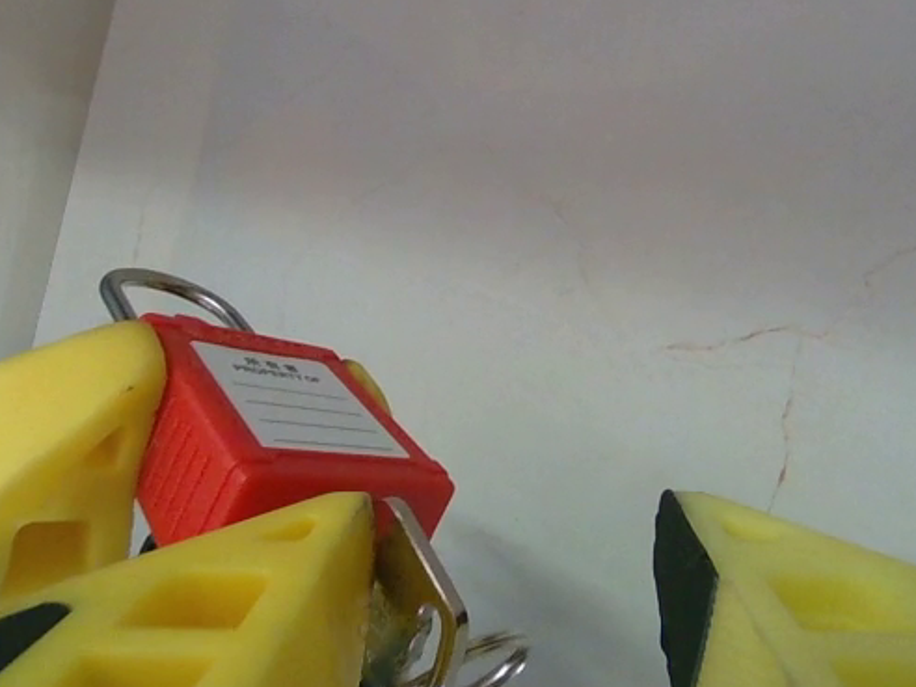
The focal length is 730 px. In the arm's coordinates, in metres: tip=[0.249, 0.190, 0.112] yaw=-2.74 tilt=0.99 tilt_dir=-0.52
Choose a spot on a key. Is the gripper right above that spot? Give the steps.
Key: pixel (423, 585)
Going straight down, the gripper lands at: (819, 503)
Offset right in the picture ~ -0.009 m
Offset up in the picture ~ -0.007 m
Picture right, in the arm's axes = (cos(yaw), sin(yaw)) = (cos(-2.74), sin(-2.74)) = (-0.920, -0.391)
Picture up, in the arm's axes = (-sin(yaw), cos(yaw)) = (0.391, -0.920)
Move = offset right * picture right + offset up * picture up = -0.009 * (-0.920, -0.391) + (-0.007) * (0.391, -0.920) = (0.006, 0.010) m
Target = tip + move = (0.249, 0.190) + (0.006, 0.010) = (0.255, 0.200) m
Distance to move = sqrt(0.006**2 + 0.010**2) = 0.012 m
Lined up (within 0.02 m)? 0.012 < 0.02, so yes
